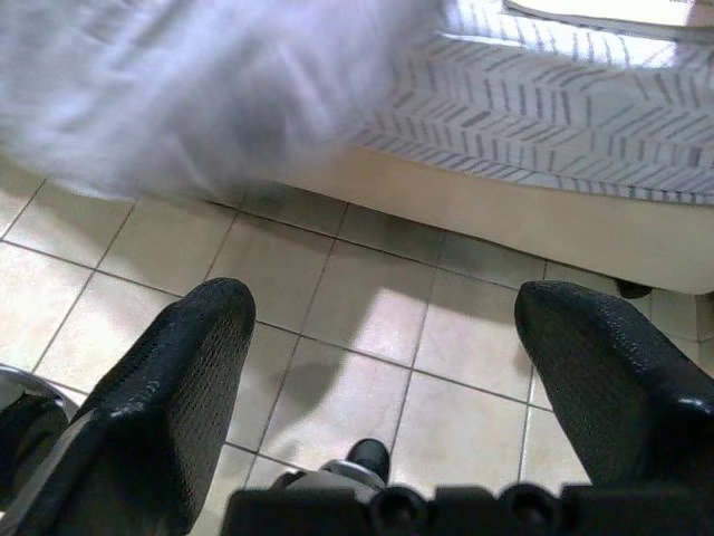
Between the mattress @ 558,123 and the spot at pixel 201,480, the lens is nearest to the spot at pixel 201,480.
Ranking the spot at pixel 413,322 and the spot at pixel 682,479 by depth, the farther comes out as the spot at pixel 413,322.
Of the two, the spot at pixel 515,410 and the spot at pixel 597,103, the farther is the spot at pixel 515,410.
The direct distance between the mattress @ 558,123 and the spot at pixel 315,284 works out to forty-three centimetres.
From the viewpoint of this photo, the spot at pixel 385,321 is seventy-one centimetres away.
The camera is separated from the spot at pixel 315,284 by seventy-three centimetres.
